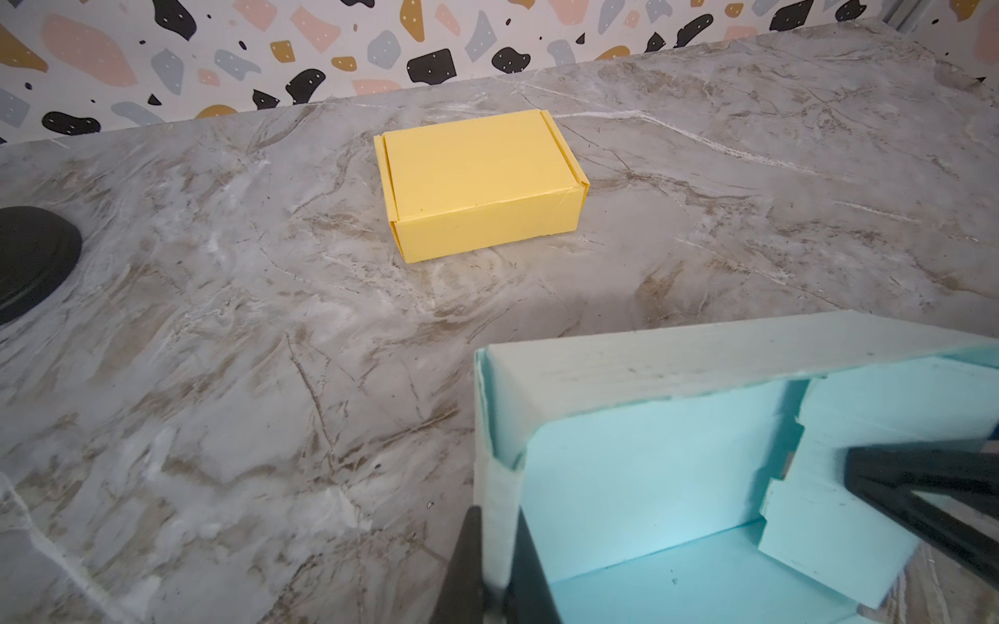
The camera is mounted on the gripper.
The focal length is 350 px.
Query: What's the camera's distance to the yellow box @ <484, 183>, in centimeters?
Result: approx. 26.8 cm
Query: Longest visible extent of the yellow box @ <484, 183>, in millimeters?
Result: approx. 153 mm
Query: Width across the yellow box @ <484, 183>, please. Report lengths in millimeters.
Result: approx. 106 mm
